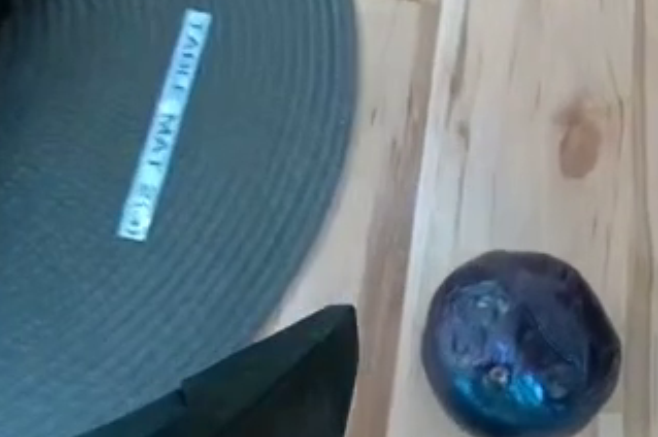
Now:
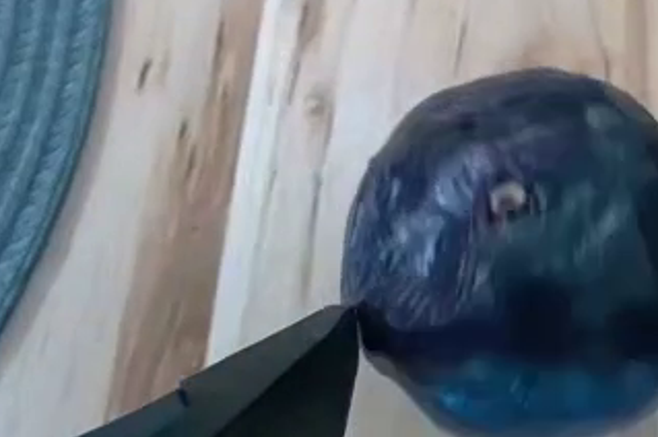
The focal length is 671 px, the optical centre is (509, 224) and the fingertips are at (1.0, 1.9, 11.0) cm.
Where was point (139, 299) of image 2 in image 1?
[375, 229]
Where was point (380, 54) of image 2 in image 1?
[494, 102]
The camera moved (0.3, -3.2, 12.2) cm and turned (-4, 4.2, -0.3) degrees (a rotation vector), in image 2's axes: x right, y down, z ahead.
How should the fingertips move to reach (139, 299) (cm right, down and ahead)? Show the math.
In image 1: (375, 229)
Lens distortion: small
Without the rotation = (375, 229) rotated by (4, -4.2, 0.3) degrees = (323, 181)
Parallax in x = 323 − 139 = 184 px
Pixels from centre = 323 − 509 = -186 px
Depth = (focal length × move right − pixels from centre × move ahead) / parallax = (671 × 0.3 − (-186) × 12.2) / 184 = (201.3 − (-2269.2)) / 184 = 2470.5 / 184 = 13.4 cm
Right of the camera = (x − centre x) × depth / focal length = (139 − 509) × 13.4 / 671 = -7.4 cm
Down from the camera = (y − centre y) × depth / focal length = (299 − 224) × 13.4 / 671 = 1.5 cm
Offset = (right, down, depth) − fingertips = (-7.4, 1.5, 13.4) − (1.0, 1.9, 11.0) = (-8.4, -0.4, 2.4) cm
Between the fingers? no
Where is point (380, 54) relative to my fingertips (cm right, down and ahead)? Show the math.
In image 1: (494, 102)
Lens distortion: small
Without the rotation = (494, 102) rotated by (4, -4.2, 0.3) degrees = (445, 52)
Parallax in x = 445 − 380 = 65 px
Pixels from centre = 445 − 509 = -64 px
Depth = (focal length × move right − pixels from centre × move ahead) / parallax = (671 × 0.3 − (-64) × 12.2) / 65 = (201.3 − (-780.8)) / 65 = 982.1 / 65 = 15.1 cm
Right of the camera = (x − centre x) × depth / focal length = (380 − 509) × 15.1 / 671 = -2.9 cm
Down from the camera = (y − centre y) × depth / focal length = (54 − 224) × 15.1 / 671 = -3.8 cm
Offset = (right, down, depth) − fingertips = (-2.9, -3.8, 15.1) − (1.0, 1.9, 11.0) = (-3.9, -5.7, 4.1) cm
Between the fingers? no
